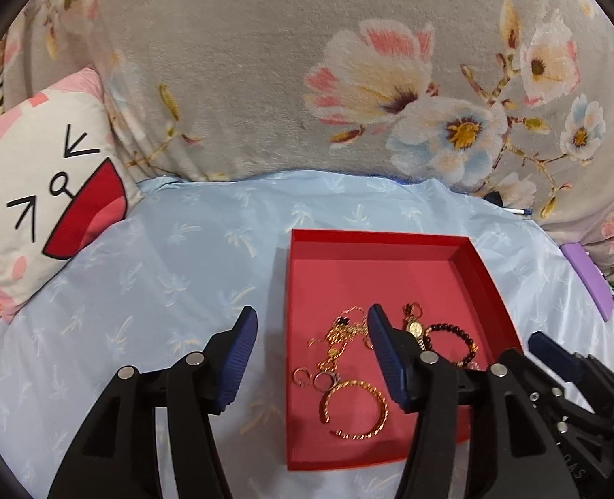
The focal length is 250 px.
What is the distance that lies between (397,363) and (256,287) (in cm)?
21.9

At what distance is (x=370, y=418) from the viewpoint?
180 mm

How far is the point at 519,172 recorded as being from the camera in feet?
1.137

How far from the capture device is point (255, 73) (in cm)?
27.5

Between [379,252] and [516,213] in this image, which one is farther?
[516,213]

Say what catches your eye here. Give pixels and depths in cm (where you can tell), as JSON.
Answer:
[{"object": "flowered blanket", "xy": [270, 83], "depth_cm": 28.9}, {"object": "cartoon cushion", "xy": [47, 192]}, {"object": "gold bangle", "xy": [354, 409]}]

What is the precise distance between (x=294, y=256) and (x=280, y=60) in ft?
0.860

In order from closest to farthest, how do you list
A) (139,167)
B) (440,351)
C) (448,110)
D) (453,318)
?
1. (440,351)
2. (453,318)
3. (448,110)
4. (139,167)

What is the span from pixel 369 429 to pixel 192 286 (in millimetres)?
238

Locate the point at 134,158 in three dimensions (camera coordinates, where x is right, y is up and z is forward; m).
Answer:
(-0.345, 0.180, 0.387)

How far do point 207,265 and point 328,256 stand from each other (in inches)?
5.89

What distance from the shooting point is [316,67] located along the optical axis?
0.879ft

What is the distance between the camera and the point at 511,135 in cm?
29.0

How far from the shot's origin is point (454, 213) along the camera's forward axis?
35.5cm

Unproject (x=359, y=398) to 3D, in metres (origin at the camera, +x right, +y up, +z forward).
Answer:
(0.047, -0.136, 0.194)

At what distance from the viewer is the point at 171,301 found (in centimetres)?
25.0

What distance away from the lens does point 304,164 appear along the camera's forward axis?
0.409 m
